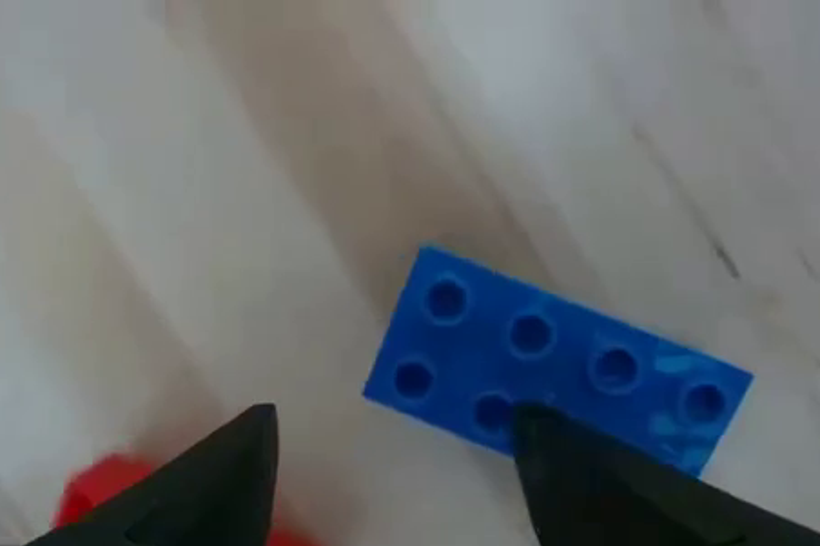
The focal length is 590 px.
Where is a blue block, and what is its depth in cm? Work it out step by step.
Pixel: (494, 345)
Endpoints: (393, 320), (713, 447)
Span in pixels = sqrt((713 - 393)^2 + (447 - 320)^2) = 344 px
True span: about 6.2 cm
Distance from the camera = focal length * true span / span in pixels = 590 * 6.2 / 344 = 10.6 cm
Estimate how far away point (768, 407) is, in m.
0.12
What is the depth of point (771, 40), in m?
0.11
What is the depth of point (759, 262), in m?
0.12
